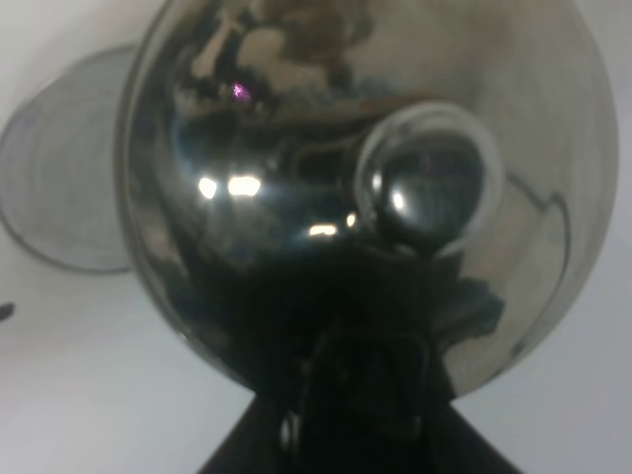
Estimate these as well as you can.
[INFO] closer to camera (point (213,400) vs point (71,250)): Point (71,250).
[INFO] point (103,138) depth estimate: 193 millimetres.
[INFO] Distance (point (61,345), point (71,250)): 50 millimetres.
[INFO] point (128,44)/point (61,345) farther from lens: Point (61,345).
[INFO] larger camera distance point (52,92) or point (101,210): Point (101,210).
